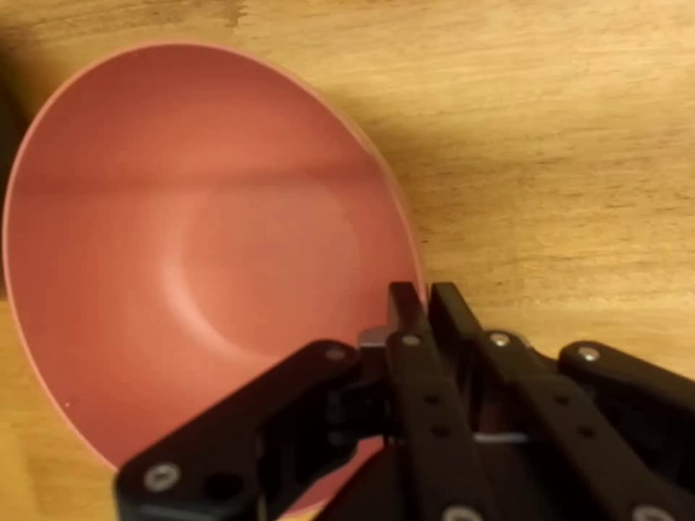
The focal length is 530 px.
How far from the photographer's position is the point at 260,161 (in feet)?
0.787

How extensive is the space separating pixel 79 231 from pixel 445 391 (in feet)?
0.622

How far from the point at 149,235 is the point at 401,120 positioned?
0.444ft

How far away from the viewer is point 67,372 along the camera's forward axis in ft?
0.726

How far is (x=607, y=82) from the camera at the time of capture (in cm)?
24.8

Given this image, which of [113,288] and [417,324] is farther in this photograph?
[113,288]

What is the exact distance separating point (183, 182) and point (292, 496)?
17.5cm

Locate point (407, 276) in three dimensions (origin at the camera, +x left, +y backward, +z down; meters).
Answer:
(-0.026, -0.229, 0.007)

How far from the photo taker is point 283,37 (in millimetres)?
262

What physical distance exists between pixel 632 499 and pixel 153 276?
0.751 feet

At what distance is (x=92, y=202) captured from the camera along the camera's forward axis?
227 mm

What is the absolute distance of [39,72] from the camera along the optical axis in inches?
11.20

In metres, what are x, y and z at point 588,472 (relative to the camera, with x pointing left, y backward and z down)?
(-0.035, -0.078, 0.031)

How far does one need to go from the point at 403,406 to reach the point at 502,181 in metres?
0.195

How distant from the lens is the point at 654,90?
24.6cm

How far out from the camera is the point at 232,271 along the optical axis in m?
0.264

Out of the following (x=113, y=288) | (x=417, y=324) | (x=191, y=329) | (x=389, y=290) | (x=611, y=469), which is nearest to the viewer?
(x=611, y=469)

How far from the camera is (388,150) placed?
270 mm

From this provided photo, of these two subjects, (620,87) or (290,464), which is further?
(620,87)

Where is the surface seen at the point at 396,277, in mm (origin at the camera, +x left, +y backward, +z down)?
(-21, -235, 8)

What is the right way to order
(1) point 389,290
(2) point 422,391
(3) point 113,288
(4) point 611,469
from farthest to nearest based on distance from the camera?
1. (3) point 113,288
2. (1) point 389,290
3. (2) point 422,391
4. (4) point 611,469

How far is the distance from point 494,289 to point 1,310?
30.2cm

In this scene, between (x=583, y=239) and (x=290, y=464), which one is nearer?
(x=290, y=464)
